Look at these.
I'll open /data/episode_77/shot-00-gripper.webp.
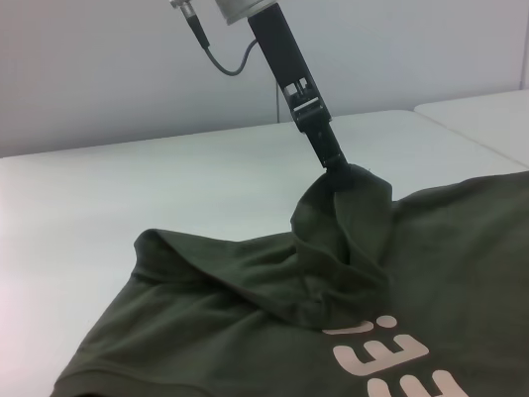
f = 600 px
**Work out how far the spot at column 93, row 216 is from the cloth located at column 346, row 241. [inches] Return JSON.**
{"value_in": 10.4}

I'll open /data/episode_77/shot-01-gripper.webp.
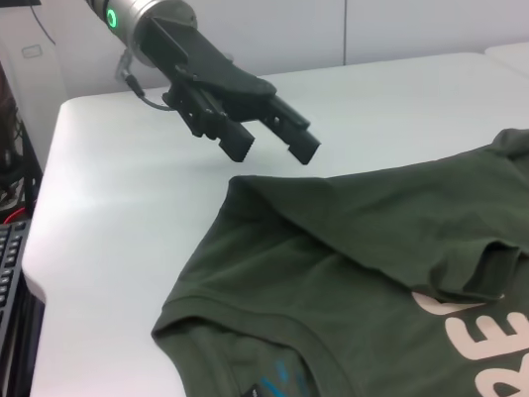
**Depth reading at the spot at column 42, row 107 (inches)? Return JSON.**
{"value_in": 64.8}

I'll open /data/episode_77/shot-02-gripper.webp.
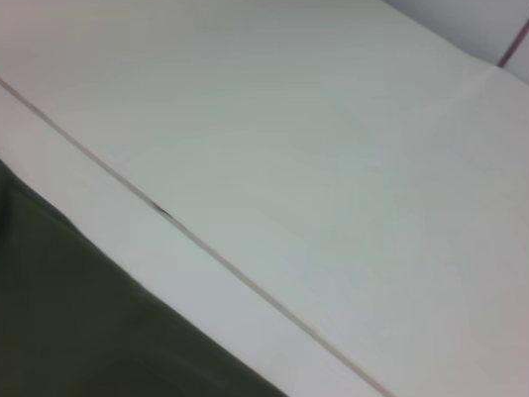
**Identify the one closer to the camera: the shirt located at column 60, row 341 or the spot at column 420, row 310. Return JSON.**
{"value": "shirt located at column 60, row 341"}

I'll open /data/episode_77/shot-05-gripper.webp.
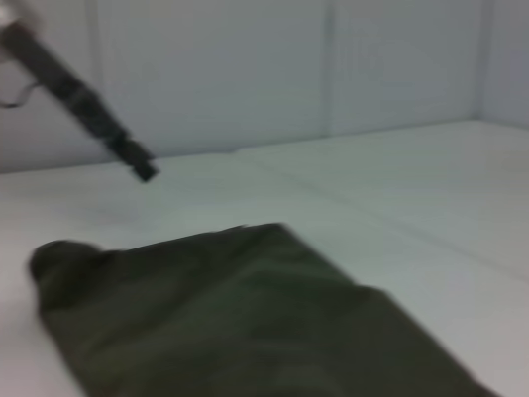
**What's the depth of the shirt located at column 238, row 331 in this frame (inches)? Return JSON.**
{"value_in": 17.0}

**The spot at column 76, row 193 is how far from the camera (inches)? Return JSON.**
{"value_in": 28.8}

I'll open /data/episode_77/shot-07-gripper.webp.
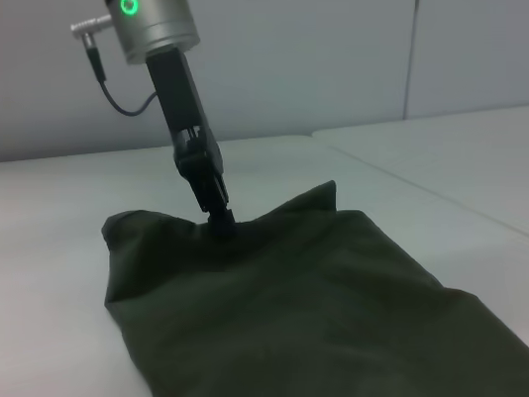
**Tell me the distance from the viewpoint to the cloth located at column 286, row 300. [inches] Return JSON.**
{"value_in": 17.3}

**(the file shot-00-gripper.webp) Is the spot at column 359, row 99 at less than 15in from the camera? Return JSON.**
{"value": false}

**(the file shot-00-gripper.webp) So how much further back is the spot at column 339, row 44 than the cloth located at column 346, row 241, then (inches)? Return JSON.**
{"value_in": 13.9}

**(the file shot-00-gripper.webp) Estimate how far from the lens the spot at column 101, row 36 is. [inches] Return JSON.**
{"value_in": 29.7}

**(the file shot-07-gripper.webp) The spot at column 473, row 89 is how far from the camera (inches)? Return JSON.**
{"value_in": 41.0}

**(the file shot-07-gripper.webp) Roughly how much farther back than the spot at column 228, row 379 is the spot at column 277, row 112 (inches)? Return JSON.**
{"value_in": 21.6}

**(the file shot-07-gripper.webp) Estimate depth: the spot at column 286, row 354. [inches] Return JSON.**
{"value_in": 14.9}

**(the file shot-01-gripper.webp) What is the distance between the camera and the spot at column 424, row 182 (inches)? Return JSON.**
{"value_in": 20.5}

